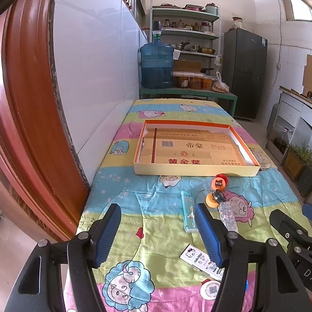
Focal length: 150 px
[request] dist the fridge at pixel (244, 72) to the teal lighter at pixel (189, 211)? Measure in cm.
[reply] 223.5 cm
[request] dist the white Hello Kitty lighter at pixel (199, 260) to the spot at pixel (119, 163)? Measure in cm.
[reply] 27.1 cm
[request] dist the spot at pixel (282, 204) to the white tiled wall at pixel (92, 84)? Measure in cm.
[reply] 52.2 cm
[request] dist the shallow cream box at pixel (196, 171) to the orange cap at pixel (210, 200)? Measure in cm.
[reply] 7.6 cm
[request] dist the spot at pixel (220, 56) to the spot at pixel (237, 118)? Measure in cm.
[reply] 102.4 cm
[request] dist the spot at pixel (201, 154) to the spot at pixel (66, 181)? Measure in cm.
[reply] 31.8 cm
